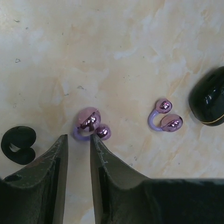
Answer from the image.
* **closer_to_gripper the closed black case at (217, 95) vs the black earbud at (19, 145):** the black earbud
